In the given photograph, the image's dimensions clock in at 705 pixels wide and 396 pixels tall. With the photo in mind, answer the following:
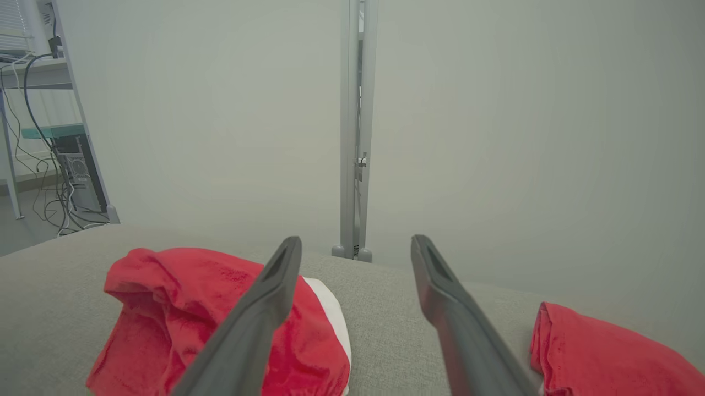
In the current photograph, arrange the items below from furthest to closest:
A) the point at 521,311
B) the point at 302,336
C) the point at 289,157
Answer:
the point at 289,157 → the point at 521,311 → the point at 302,336

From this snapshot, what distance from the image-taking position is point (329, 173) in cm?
68.1

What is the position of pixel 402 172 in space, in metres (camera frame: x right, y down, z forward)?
(0.114, -0.111, 0.630)

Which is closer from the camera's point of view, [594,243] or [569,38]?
[569,38]

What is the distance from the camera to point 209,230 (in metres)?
0.889

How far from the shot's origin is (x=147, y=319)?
0.234m

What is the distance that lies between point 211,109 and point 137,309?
2.143ft

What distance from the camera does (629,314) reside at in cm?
34.0

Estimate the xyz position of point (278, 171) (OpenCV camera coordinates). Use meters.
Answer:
(-0.197, -0.129, 0.725)

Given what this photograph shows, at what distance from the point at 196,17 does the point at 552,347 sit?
0.926m

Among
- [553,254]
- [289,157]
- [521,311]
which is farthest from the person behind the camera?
[289,157]

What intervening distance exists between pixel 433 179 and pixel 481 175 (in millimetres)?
97

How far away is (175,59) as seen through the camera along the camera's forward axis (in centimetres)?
70.6

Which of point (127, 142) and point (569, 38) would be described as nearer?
point (569, 38)

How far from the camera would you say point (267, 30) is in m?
0.605

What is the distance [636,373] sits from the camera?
0.206 metres

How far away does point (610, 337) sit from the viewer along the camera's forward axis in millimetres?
237

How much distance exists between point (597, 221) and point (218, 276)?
2.215 feet

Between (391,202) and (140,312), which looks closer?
(140,312)

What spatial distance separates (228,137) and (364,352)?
0.691m

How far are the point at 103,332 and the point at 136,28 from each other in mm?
849

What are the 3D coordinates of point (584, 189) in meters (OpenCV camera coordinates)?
(0.453, -0.060, 0.520)

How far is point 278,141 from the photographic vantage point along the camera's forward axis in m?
0.693
